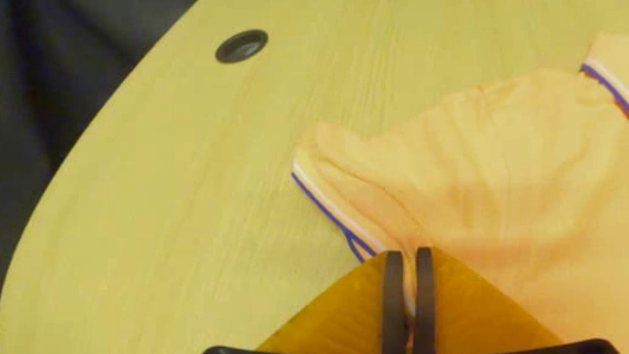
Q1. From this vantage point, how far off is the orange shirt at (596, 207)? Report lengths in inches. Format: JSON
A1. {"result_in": 6.0}

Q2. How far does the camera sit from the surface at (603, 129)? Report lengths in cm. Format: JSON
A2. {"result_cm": 18.2}

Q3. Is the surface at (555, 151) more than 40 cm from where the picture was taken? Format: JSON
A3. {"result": false}

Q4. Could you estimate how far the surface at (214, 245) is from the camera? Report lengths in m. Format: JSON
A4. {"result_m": 0.223}

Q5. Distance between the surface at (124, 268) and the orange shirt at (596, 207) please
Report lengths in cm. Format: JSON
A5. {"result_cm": 27.8}

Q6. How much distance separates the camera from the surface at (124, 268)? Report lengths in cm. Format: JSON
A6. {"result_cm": 22.9}

